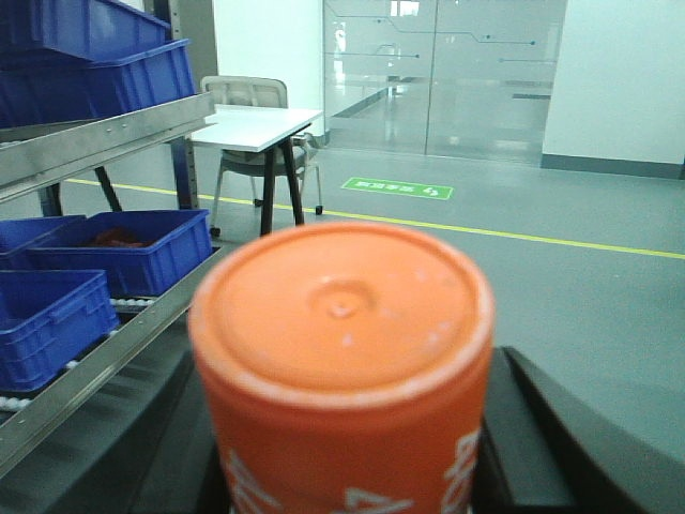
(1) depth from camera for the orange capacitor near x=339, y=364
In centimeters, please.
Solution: Roughly 7.1 centimeters.
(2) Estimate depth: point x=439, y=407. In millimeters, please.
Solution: Roughly 70 millimeters.
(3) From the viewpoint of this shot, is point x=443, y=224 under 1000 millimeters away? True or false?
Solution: False.
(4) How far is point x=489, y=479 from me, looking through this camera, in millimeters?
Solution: Roughly 79 millimeters.
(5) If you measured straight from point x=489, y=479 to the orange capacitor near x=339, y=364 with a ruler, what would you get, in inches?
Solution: Roughly 1.2 inches.
